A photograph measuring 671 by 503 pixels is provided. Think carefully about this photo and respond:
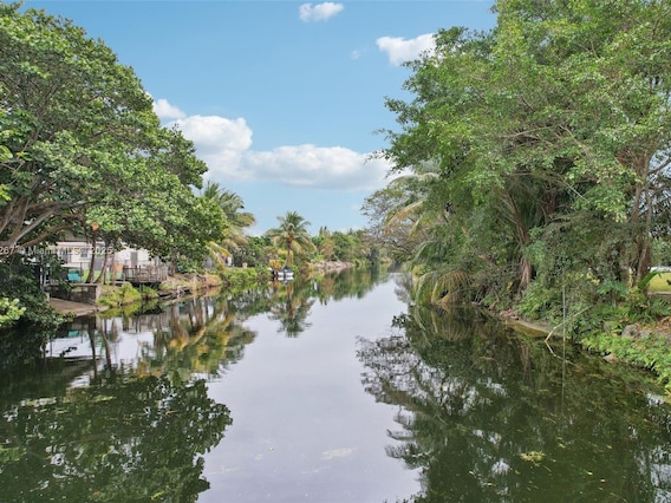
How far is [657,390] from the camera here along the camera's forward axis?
8.26 m

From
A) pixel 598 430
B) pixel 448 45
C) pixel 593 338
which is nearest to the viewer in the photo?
pixel 598 430

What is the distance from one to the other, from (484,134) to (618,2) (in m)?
3.51

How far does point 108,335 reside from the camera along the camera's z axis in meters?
14.6

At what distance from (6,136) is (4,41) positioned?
2.66m

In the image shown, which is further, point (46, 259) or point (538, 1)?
point (46, 259)

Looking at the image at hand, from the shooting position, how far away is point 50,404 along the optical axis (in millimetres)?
7706

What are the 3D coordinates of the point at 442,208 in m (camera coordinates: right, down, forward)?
(4.79, -1.93, 20.57)

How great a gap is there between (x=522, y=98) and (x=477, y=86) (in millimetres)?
1698

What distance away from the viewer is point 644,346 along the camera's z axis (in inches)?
394

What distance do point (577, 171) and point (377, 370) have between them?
19.3 feet

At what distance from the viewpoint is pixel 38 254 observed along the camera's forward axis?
1858cm

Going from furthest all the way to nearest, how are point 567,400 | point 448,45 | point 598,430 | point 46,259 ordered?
1. point 46,259
2. point 448,45
3. point 567,400
4. point 598,430

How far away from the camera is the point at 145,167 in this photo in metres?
10.6

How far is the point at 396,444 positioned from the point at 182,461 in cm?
276

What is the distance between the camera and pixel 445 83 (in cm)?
1379

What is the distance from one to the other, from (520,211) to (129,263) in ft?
87.6

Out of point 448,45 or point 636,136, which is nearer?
point 636,136

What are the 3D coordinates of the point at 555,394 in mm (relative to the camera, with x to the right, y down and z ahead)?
(3970, 2586, 8258)

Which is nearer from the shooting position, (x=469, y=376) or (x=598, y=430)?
(x=598, y=430)

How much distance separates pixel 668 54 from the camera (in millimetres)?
9462

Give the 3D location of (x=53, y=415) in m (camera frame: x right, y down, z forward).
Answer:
(-4.37, 2.54, 7.17)

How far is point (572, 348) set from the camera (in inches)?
480
